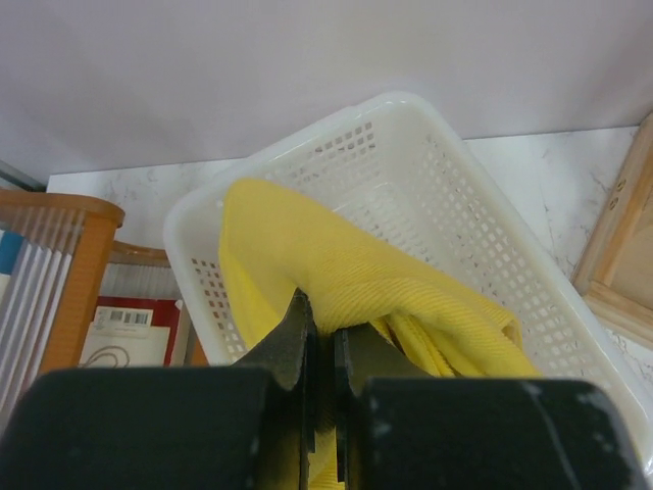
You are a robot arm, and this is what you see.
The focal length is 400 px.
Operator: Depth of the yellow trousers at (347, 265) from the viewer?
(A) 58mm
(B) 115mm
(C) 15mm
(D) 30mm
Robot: (B) 115mm
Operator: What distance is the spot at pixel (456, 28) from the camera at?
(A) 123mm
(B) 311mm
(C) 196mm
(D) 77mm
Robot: (B) 311mm
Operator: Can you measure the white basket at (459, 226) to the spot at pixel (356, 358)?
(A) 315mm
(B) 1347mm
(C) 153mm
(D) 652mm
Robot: (A) 315mm
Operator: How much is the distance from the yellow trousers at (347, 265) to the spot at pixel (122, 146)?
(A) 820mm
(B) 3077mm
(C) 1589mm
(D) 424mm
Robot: (D) 424mm
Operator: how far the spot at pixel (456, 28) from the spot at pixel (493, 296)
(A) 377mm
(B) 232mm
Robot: (B) 232mm
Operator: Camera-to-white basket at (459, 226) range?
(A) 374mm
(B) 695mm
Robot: (A) 374mm
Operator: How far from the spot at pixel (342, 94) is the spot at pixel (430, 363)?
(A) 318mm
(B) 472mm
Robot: (A) 318mm
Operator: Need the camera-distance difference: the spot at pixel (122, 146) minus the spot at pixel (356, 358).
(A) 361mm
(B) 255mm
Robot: (A) 361mm
